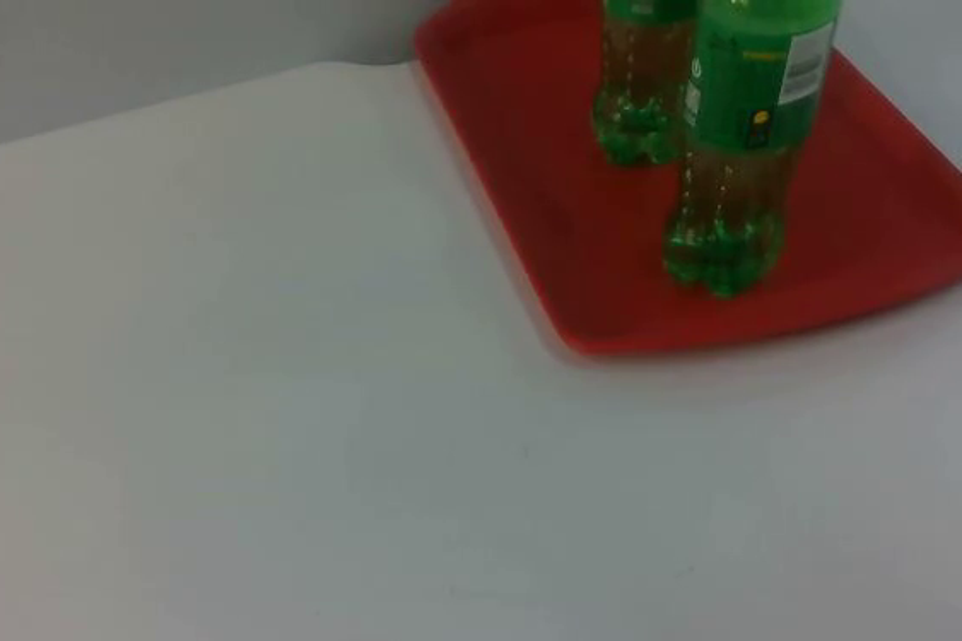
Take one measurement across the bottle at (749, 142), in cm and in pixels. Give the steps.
Physical size ≈ 5.4 cm
Endpoints: (687, 131), (799, 152)
Apparent size = √((799 - 687)² + (152 - 131)²) = 114 px
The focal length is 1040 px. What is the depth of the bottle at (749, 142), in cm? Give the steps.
Depth = focal length × physical size / apparent size = 1040 × 5.4 / 114 = 49.3 cm
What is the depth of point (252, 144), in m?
0.69
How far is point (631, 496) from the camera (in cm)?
48.9
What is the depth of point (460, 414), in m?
0.53
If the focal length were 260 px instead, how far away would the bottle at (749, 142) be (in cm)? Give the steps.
Depth = focal length × physical size / apparent size = 260 × 5.4 / 114 = 12.3 cm
